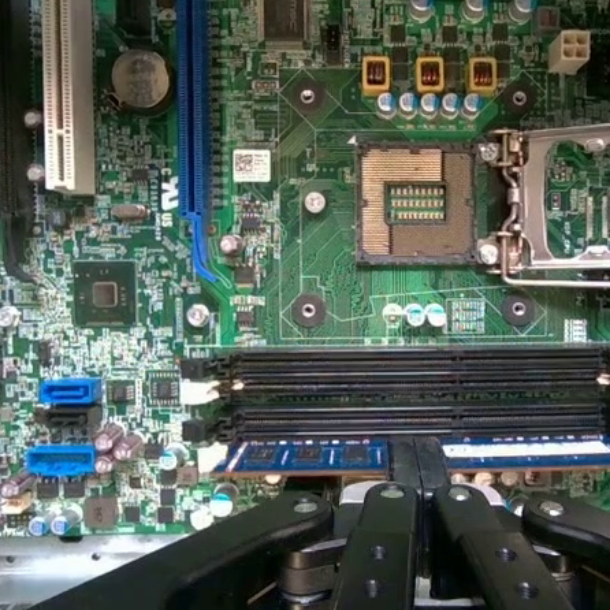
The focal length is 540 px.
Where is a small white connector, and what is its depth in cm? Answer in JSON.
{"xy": [571, 48], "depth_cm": 18.0}
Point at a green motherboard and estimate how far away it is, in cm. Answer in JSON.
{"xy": [367, 70], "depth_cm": 18.6}
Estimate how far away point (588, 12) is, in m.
0.192
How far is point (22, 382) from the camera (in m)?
0.191
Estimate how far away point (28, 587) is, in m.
0.197
